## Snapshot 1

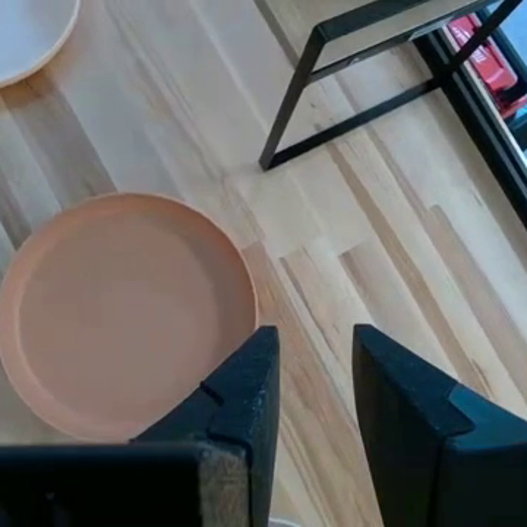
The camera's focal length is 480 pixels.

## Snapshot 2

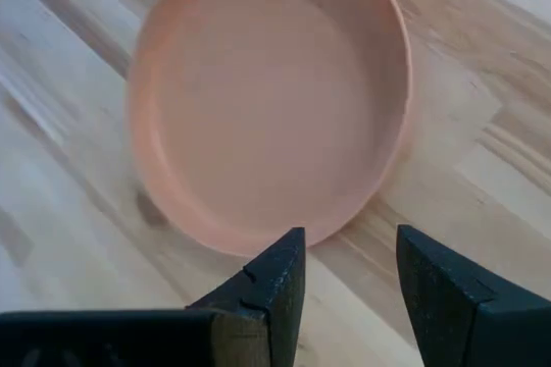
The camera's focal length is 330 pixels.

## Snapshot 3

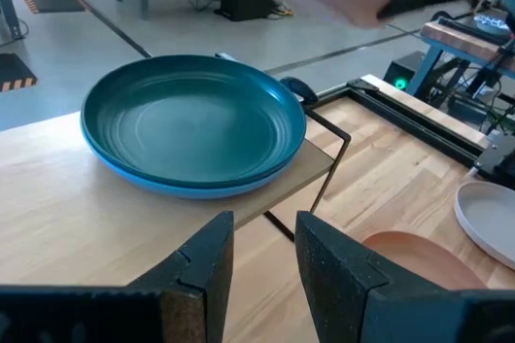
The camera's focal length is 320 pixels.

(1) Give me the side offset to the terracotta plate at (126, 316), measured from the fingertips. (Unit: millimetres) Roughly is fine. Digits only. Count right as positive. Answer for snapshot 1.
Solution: -125
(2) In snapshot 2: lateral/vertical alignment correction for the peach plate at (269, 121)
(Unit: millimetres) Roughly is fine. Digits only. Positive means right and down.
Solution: [-44, -19]
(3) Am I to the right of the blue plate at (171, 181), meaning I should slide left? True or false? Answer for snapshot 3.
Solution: true
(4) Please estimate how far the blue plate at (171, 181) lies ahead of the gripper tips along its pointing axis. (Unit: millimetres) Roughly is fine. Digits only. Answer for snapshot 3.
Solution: 111
